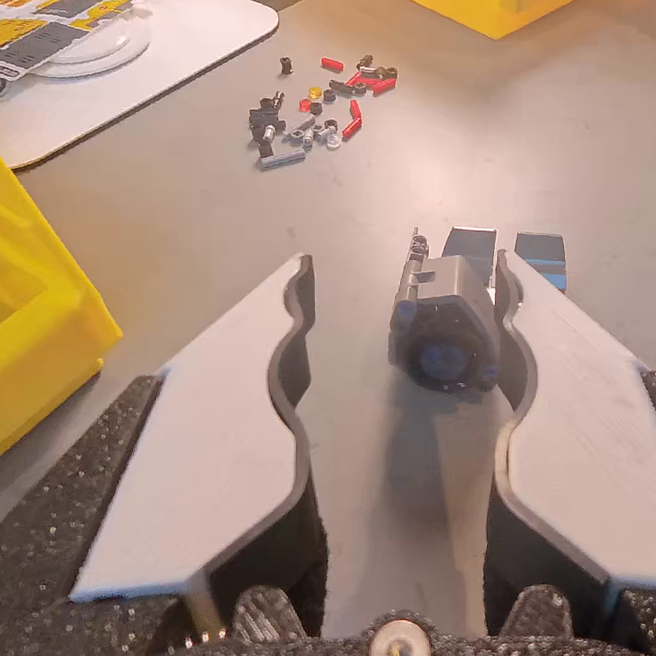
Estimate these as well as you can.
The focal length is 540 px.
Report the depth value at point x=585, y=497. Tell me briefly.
It's 6.8 cm away.
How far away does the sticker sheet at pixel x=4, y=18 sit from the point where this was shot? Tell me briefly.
Its depth is about 41.8 cm.
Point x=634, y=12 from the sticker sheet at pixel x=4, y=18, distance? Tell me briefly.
About 45.3 cm, straight-line.
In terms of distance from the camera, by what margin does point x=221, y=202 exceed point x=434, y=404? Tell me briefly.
By about 8.5 cm.
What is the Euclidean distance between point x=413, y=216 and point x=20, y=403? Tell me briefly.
Roughly 17.7 cm.
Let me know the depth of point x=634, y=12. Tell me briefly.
Maybe 35.7 cm.
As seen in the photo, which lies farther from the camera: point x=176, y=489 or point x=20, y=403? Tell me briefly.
I think point x=20, y=403.
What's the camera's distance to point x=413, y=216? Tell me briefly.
It's about 26.4 cm away.
